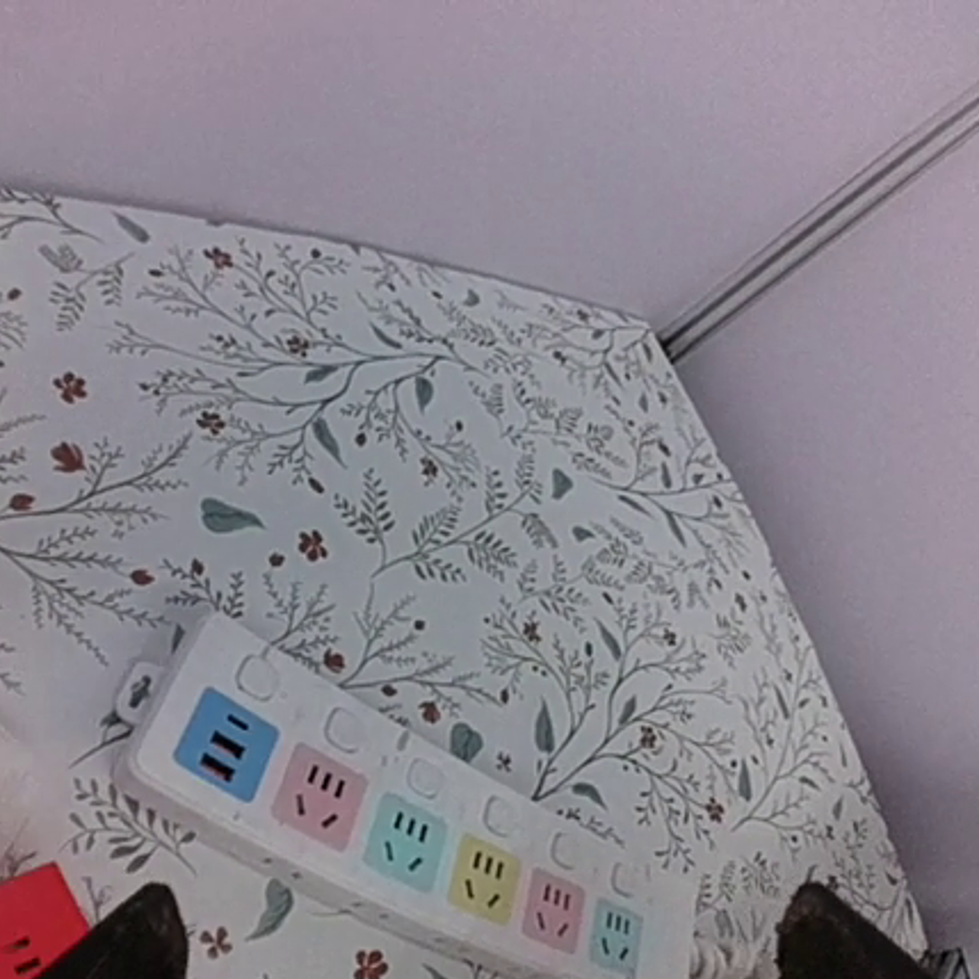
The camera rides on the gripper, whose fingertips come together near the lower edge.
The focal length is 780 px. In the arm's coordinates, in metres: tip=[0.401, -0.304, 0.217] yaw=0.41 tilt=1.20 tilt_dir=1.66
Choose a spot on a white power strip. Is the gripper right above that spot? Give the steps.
White power strip: at (288, 774)
Where the gripper would land: (102, 966)
Offset right in the picture ~ 0.052 m
Offset up in the picture ~ 0.083 m
Picture right, in the arm's axes = (cos(yaw), sin(yaw)) = (cos(0.41), sin(0.41)) = (0.917, 0.399)
Picture up, in the arm's axes = (-sin(yaw), cos(yaw)) = (-0.399, 0.917)
Move = offset right * picture right + offset up * picture up = 0.052 * (0.917, 0.399) + 0.083 * (-0.399, 0.917) = (0.015, 0.097) m
New position = tip + move = (0.401, -0.304) + (0.015, 0.097) = (0.416, -0.207) m
Distance to move = sqrt(0.015**2 + 0.097**2) = 0.098 m
Lined up (within 0.02 m)? 0.098 >= 0.02, so no
